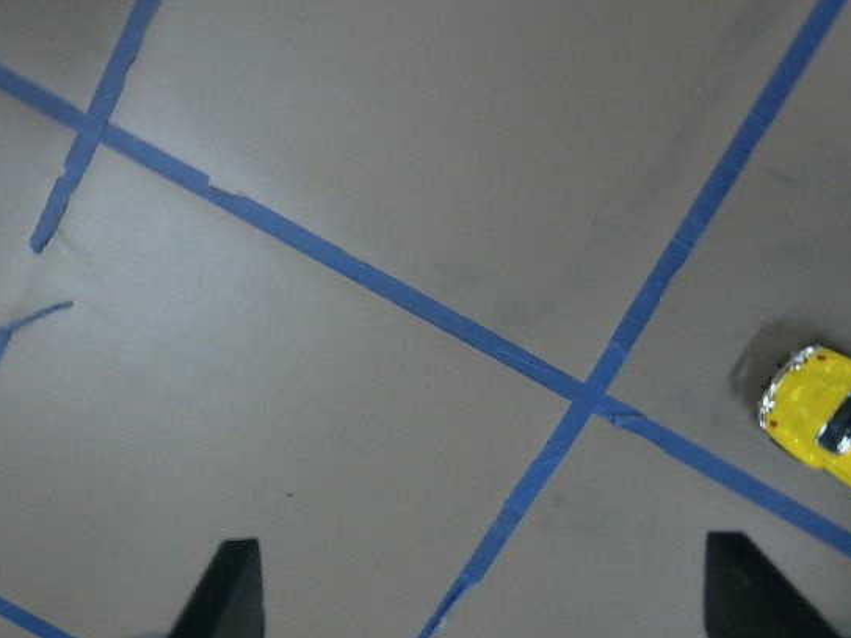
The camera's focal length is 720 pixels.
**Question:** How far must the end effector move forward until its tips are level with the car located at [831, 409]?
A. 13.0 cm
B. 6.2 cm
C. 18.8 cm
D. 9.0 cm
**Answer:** A

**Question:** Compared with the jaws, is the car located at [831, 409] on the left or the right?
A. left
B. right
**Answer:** B

